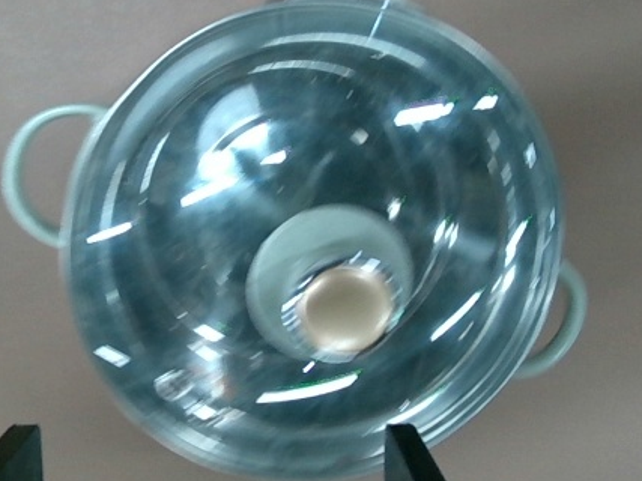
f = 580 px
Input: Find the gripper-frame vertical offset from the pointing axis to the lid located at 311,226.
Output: Up by 5.1cm.
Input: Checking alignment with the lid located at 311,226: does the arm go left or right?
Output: right
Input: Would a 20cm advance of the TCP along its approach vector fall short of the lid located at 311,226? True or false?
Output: False.
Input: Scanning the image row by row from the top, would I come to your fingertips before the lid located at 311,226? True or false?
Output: False.
